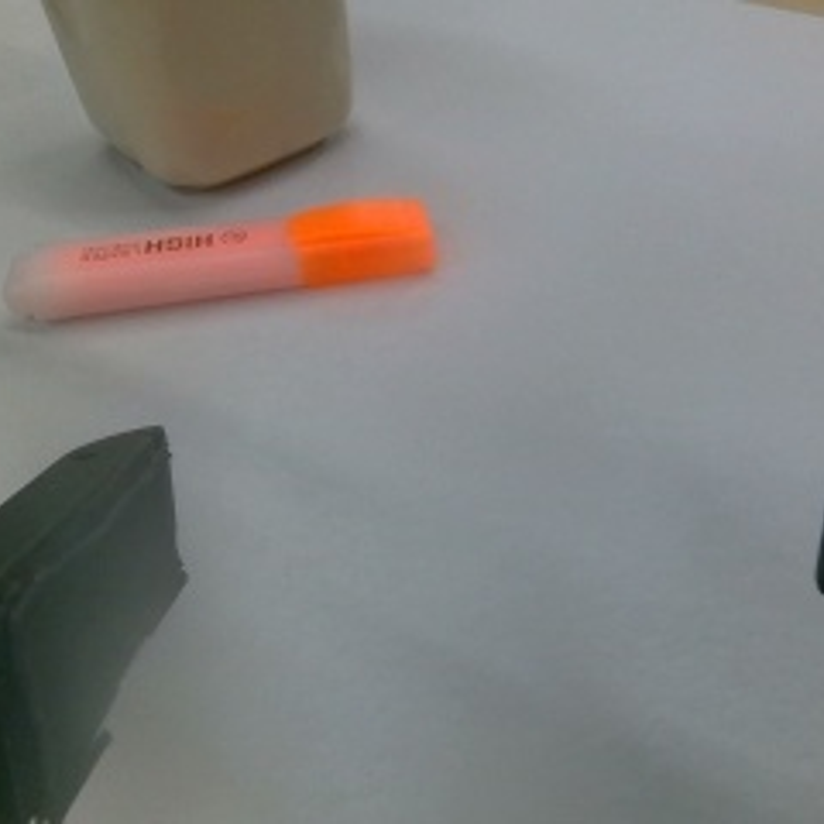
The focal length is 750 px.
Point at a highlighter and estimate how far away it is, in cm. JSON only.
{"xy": [221, 262], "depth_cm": 20.8}
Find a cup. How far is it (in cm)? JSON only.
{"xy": [204, 87], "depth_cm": 22.5}
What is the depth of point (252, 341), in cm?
20.4
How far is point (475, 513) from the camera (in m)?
0.16
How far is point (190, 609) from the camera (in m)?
0.15
